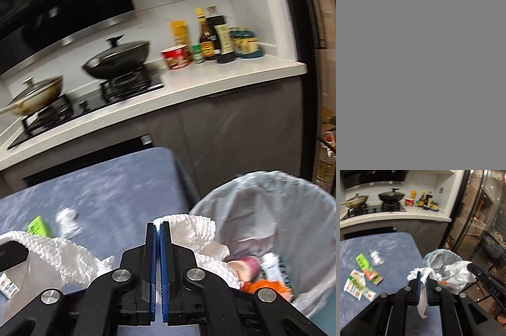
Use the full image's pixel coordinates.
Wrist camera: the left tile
distance to the spot at pixel (330, 133) minus distance to the pale translucent bag @ (322, 221):
50.9 centimetres.
viewer distance to the spot at pixel (112, 96):
89.0 centimetres.
the spot at pixel (18, 249) distance from lens:
13.7 centimetres.
the spot at pixel (72, 144) range from camera:
78.6 centimetres.
the spot at pixel (82, 84) distance to camera:
119.9 centimetres.
